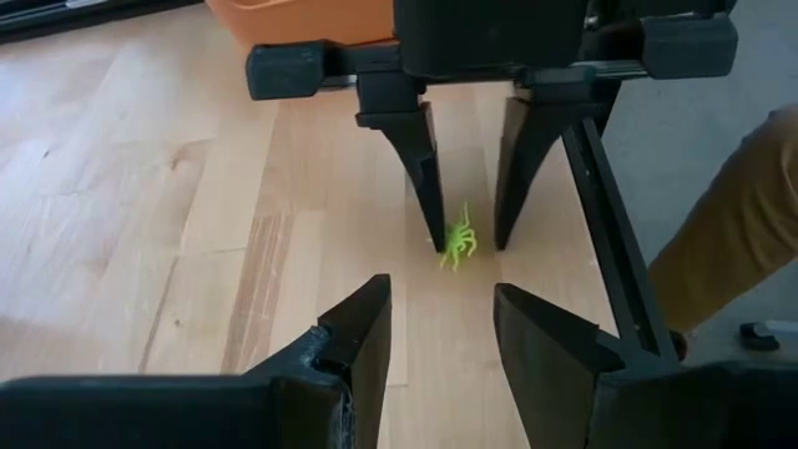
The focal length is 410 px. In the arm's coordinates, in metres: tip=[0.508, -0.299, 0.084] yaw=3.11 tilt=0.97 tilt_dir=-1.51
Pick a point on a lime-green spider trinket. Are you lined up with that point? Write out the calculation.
Lime-green spider trinket: pixel (458, 240)
Spot straight below the gripper: (452, 379)
Offset right in the image ≈ 0.008 m
Offset up in the image ≈ 0.069 m
Image right, in the arm's axes = (cos(yaw), sin(yaw)) = (cos(3.11), sin(3.11)) = (-1.000, 0.032)
Image up, in the arm's axes = (-sin(yaw), cos(yaw)) = (-0.032, -1.000)
Move = offset right × image right + offset up × image up = 0.008 × (-1.000, 0.032) + 0.069 × (-0.032, -1.000) = (-0.010, -0.069) m
Goal = tip + move = (0.508, -0.299) + (-0.010, -0.069) = (0.498, -0.368) m
Length of the move = √((-0.010)² + (-0.069)²) = 0.070 m
Lined up (within 0.02 m)? 0.070 ≥ 0.02, so no
